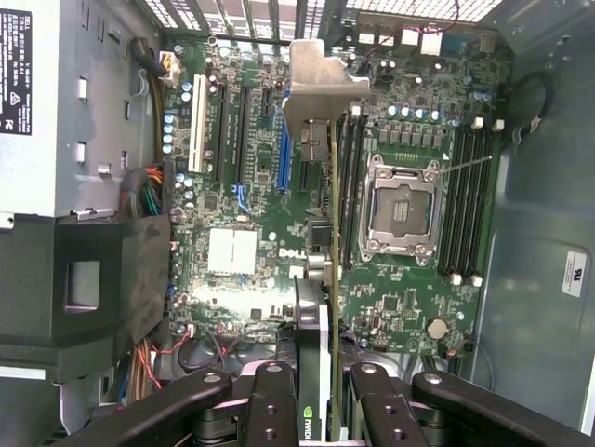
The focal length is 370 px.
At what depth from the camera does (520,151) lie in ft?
1.07

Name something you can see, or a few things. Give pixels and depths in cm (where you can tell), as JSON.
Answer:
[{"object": "metal bracket", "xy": [317, 78]}, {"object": "processor socket", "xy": [403, 210], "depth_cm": 35.2}, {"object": "motherboard", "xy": [408, 308], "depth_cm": 36.5}]

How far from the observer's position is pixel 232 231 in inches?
13.67

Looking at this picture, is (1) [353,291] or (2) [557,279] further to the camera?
(1) [353,291]

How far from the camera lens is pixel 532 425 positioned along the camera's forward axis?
0.255 feet

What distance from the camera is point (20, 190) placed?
0.20 meters

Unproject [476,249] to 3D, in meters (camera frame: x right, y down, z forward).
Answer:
(0.176, 0.021, 0.357)

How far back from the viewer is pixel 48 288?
0.20 metres

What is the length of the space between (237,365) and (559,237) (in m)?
0.30

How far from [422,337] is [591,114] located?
0.24 m

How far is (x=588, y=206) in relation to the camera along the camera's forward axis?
0.24 m

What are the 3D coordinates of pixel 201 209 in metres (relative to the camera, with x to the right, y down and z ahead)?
(-0.091, -0.018, 0.348)

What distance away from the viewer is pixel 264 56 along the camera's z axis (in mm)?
336

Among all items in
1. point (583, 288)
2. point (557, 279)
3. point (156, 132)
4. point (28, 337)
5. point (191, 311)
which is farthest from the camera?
point (191, 311)

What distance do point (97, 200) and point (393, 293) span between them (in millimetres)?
272

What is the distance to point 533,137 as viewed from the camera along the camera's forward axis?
311 millimetres

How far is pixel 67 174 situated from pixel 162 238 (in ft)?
0.35

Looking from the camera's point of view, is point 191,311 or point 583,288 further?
point 191,311
